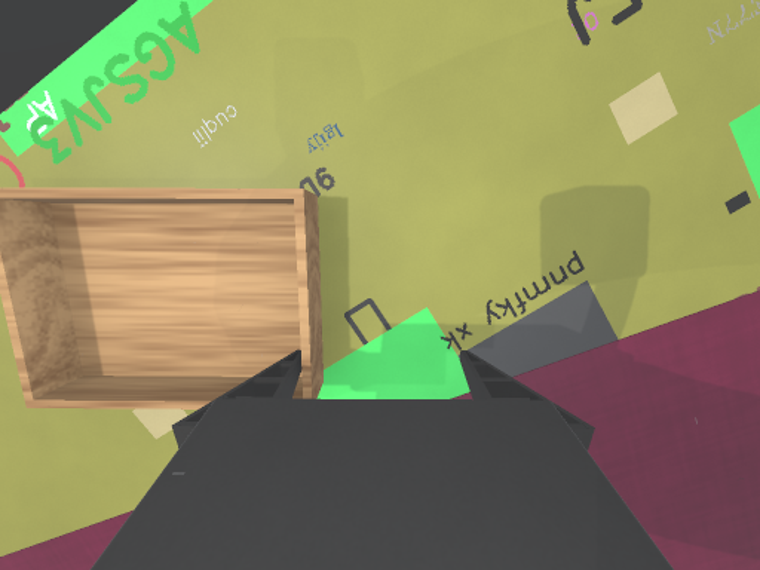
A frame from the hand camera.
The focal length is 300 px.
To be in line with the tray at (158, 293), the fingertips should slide 10 centimeters to the left.
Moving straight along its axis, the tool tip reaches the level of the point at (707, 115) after 3 centimeters.
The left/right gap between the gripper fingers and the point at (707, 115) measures 13 centimeters to the right.
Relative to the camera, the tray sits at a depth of 13 centimeters.
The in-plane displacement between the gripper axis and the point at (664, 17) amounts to 11 centimeters to the right and 13 centimeters up.
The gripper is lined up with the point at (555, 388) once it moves 8 centimeters to the right and 2 centimeters down.
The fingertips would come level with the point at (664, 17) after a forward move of 4 centimeters.
